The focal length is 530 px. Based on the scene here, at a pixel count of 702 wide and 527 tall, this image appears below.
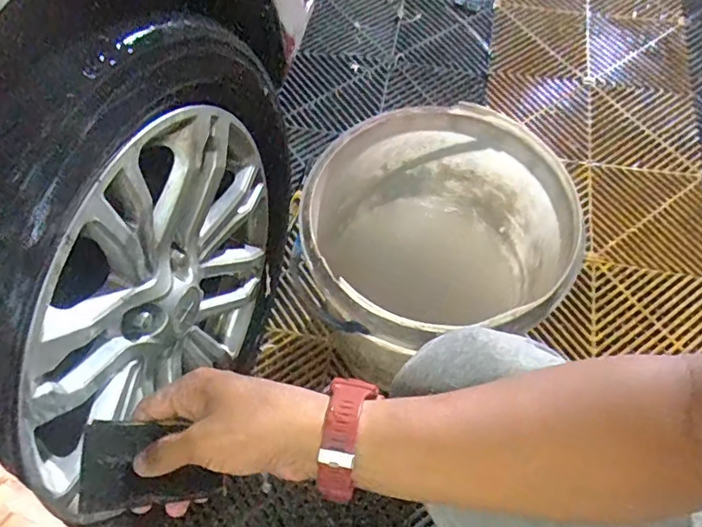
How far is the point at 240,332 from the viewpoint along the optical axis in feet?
2.432

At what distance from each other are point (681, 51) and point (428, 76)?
1.642 ft

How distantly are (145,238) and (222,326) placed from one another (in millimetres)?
308

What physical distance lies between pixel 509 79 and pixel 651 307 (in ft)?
1.674

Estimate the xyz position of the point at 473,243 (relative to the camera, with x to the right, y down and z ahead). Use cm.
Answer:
(17.7, -2.9, 77.0)

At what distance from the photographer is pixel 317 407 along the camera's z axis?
346mm

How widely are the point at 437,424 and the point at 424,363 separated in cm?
10.1

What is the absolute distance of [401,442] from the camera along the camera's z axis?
1.085ft

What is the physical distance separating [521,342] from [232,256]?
1.199 ft

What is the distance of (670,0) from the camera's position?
45.44 inches

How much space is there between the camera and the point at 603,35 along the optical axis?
111.6cm

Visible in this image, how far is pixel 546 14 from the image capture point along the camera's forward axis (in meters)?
1.138

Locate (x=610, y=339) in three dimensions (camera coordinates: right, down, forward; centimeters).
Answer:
(40.3, 11.8, 82.7)

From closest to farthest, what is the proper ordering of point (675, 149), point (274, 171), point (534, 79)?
point (274, 171) → point (675, 149) → point (534, 79)

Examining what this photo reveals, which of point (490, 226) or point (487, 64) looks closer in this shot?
point (490, 226)

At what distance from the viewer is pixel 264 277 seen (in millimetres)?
753

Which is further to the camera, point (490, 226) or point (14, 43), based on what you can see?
point (490, 226)

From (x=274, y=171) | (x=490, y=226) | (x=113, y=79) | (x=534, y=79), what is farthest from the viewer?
(x=534, y=79)

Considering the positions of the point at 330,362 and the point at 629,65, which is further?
the point at 629,65

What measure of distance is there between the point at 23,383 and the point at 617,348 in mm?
779

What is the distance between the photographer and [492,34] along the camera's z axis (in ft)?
3.661

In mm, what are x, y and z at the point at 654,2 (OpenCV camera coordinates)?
(655, -563, 1151)

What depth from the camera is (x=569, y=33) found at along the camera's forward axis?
1.114 meters
